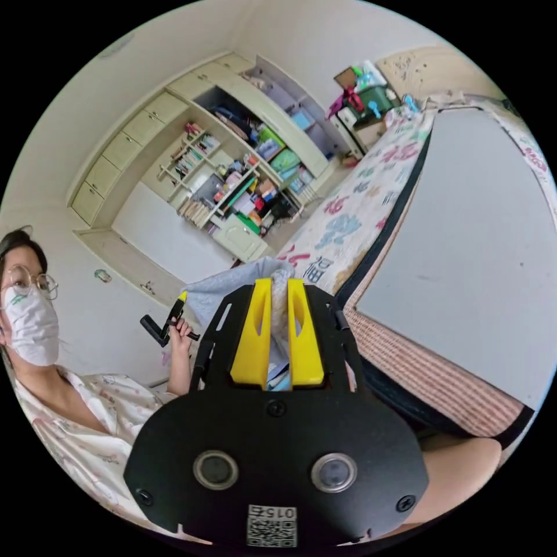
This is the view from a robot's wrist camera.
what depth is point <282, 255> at ~79.9 cm.
